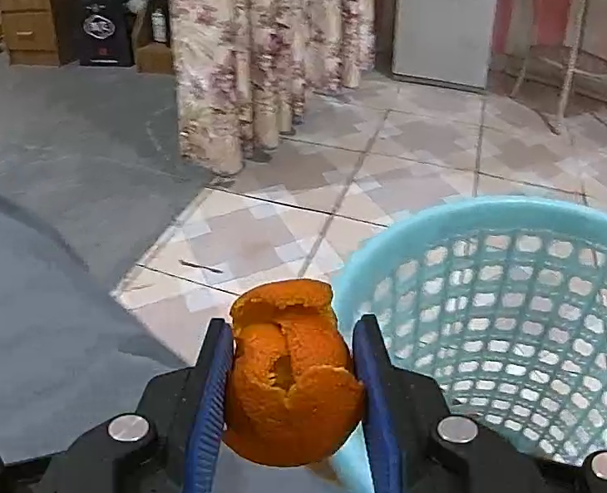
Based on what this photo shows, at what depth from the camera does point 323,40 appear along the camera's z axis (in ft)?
4.541

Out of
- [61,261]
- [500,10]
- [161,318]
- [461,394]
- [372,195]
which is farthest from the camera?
[500,10]

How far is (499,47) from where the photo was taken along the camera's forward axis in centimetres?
183.9

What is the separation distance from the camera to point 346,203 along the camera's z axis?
1191mm

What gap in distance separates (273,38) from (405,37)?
2.513 ft

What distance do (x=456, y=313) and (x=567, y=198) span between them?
1043 millimetres

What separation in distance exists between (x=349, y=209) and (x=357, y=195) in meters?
0.065

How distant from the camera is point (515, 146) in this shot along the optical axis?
1.415m

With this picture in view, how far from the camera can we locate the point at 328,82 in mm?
1488

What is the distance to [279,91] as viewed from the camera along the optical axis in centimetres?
125.9

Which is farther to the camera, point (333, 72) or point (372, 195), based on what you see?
point (333, 72)

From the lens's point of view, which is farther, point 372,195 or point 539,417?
point 372,195

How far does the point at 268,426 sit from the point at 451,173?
1.280 metres

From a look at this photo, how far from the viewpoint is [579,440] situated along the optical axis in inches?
13.90

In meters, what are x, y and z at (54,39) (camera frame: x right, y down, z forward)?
(-1.092, -0.891, 1.929)

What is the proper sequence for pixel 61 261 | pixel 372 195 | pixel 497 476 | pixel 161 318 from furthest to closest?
pixel 372 195, pixel 161 318, pixel 61 261, pixel 497 476

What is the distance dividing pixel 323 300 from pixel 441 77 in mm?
1803

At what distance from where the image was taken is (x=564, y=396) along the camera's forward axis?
364 mm

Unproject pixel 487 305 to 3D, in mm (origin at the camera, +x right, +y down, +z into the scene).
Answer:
(133, 44, 353)

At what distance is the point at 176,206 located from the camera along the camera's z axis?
1.177 metres

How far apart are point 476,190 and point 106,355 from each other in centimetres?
115.4

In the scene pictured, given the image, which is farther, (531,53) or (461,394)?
(531,53)

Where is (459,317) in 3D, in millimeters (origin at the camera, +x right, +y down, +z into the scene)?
(112, 52, 356)
